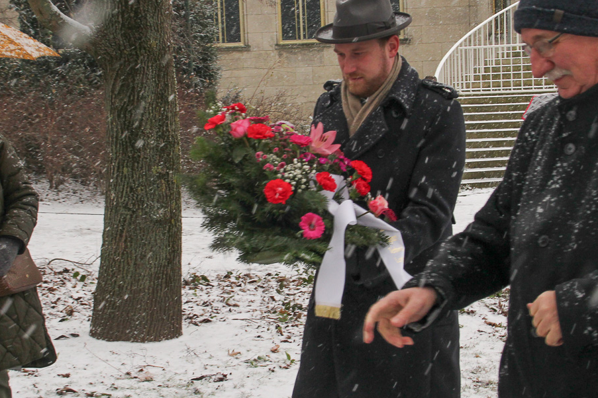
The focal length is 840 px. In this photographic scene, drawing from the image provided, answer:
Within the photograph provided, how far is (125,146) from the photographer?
6.13m

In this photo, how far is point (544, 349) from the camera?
2.13 metres

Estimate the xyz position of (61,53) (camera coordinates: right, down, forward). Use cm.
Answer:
(-444, -273, 1557)

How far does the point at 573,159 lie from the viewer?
214cm

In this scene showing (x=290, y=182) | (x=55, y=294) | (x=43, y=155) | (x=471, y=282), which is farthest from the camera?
(x=43, y=155)

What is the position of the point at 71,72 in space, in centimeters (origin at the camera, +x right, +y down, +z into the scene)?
(-414, -230, 1514)

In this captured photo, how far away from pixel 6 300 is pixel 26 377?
177 cm

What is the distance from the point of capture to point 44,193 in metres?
14.1

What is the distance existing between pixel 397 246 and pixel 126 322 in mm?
3911

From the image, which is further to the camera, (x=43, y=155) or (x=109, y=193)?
(x=43, y=155)

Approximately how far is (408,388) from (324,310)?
0.46 meters

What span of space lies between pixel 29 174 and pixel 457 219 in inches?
290

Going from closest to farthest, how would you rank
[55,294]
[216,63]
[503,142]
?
1. [55,294]
2. [503,142]
3. [216,63]

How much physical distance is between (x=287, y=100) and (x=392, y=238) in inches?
758

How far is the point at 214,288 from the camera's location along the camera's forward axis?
8640 millimetres

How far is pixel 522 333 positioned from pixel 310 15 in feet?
80.6

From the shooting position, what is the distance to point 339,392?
3.07 metres

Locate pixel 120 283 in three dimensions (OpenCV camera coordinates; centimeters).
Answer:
(-135, 64, 631)

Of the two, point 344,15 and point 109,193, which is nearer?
point 344,15

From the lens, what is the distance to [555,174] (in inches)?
85.5

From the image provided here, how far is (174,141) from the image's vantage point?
6.26 m

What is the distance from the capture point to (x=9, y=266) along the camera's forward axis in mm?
4083

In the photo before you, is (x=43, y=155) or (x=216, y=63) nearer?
(x=43, y=155)
